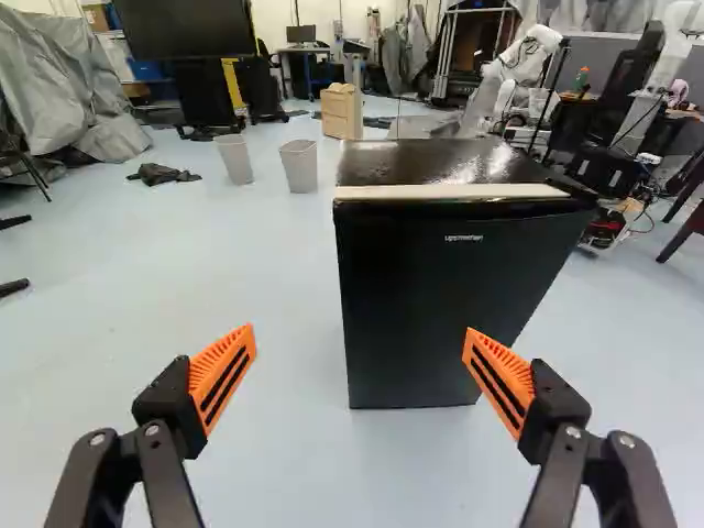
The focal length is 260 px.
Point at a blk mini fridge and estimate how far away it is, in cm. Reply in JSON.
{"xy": [461, 298], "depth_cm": 59.2}
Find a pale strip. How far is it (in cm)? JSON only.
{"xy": [450, 190], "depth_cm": 48.9}
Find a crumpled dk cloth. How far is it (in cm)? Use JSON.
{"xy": [164, 174], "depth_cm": 251.9}
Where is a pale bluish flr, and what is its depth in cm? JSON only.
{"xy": [276, 451], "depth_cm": 83.8}
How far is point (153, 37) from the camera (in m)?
2.839
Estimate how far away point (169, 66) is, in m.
3.240
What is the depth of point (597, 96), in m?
2.155
